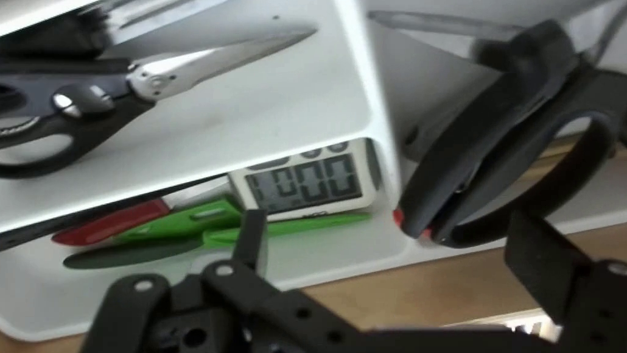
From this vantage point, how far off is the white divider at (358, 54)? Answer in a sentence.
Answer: In camera coordinates, the white divider at (358, 54) has a depth of 18.5 cm.
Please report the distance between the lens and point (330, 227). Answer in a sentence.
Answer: In this image, the depth of point (330, 227) is roughly 28.8 cm.
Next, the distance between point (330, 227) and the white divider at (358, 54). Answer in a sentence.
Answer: The Euclidean distance from point (330, 227) to the white divider at (358, 54) measures 13.3 cm.
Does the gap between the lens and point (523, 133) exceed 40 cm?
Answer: No
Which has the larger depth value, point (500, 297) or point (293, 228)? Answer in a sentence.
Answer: Of point (500, 297) and point (293, 228), the one with the larger depth is point (293, 228).
